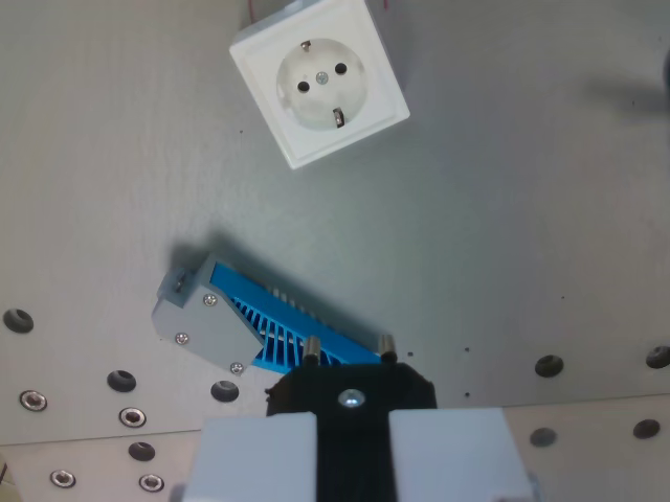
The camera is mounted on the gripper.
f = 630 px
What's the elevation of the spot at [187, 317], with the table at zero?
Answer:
4.1 centimetres
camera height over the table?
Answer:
33.3 centimetres
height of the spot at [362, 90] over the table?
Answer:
4.5 centimetres
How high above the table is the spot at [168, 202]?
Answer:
0.0 centimetres
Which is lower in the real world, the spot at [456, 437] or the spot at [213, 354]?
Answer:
the spot at [213, 354]
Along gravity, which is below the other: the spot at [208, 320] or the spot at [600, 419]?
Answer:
the spot at [600, 419]
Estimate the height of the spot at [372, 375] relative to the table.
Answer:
23.8 centimetres
